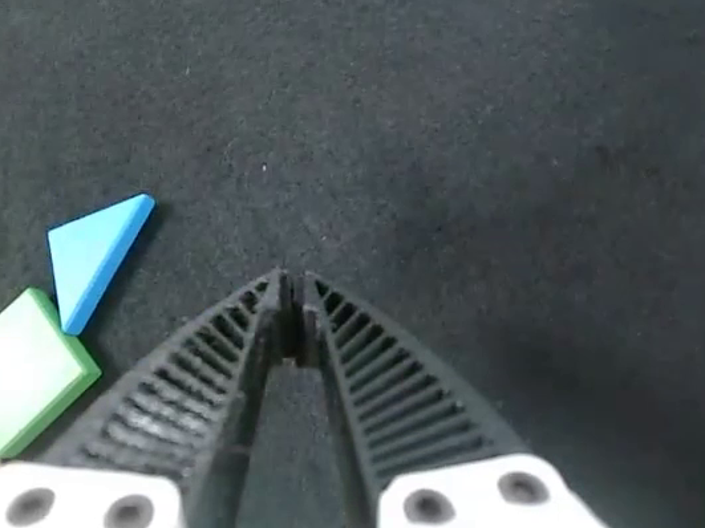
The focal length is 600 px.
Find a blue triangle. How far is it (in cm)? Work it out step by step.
Position in the image: (94, 252)
Edges: (49, 230), (118, 270)
Apparent span = sqrt((118 - 49)^2 + (270 - 230)^2) = 80 px
Real span ≈ 2.6 cm
Distance from the camera = focal length * real span / apparent span = 600 * 2.6 / 80 = 19.5 cm
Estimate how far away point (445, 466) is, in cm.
8.2
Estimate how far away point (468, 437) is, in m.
0.086
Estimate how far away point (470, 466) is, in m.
0.079
